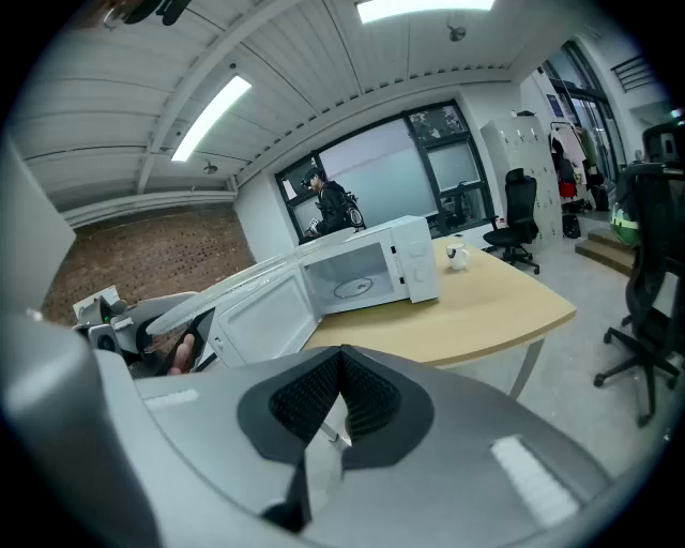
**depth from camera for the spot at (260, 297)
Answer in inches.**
Roughly 15 in.

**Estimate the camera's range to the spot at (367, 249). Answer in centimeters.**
Its depth is about 71 cm.

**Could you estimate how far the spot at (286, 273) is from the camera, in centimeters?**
Looks like 49 cm.

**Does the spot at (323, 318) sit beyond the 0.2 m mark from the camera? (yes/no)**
yes

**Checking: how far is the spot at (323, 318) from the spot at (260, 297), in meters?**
0.27 m or so.

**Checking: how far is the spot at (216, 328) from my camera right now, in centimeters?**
27 cm or so.

